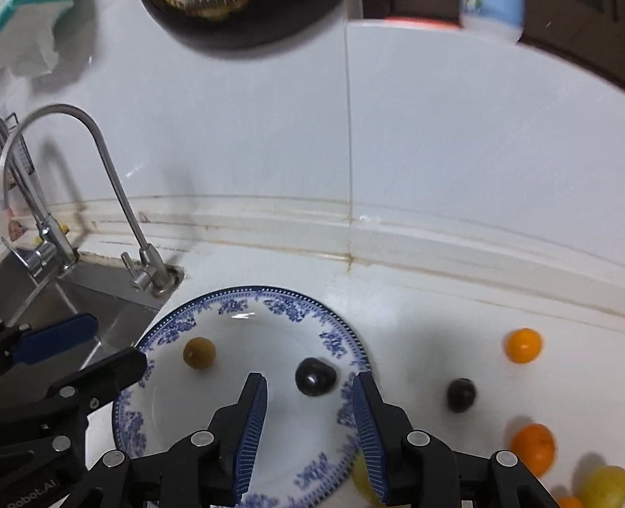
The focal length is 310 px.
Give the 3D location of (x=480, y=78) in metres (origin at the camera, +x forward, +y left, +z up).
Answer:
(0.193, -0.135, 0.150)

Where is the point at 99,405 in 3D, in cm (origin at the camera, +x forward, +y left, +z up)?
(8.8, 8.6, -5.6)

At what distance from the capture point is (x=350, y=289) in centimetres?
30.3

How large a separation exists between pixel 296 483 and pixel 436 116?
0.984ft

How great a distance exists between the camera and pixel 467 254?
285 millimetres

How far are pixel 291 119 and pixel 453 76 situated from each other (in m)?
0.154

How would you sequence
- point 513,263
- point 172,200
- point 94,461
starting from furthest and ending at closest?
point 172,200 > point 513,263 > point 94,461

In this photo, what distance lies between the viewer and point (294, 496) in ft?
0.475

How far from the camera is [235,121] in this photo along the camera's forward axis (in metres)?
0.291

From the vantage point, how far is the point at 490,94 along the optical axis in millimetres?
198

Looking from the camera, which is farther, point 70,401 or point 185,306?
point 185,306

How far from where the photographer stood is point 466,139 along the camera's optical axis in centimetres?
23.1

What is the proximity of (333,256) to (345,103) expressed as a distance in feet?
0.550

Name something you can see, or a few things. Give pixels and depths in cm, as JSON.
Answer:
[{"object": "small brown fruit", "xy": [200, 353], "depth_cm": 22.5}, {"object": "blue-and-white plate", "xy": [177, 408], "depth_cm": 20.5}, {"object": "dark plum", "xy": [315, 377], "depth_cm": 20.2}]

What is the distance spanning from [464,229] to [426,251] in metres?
0.047

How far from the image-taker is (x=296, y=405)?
0.206 meters

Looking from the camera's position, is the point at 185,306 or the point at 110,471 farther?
the point at 185,306

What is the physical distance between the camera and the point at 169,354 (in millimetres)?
244
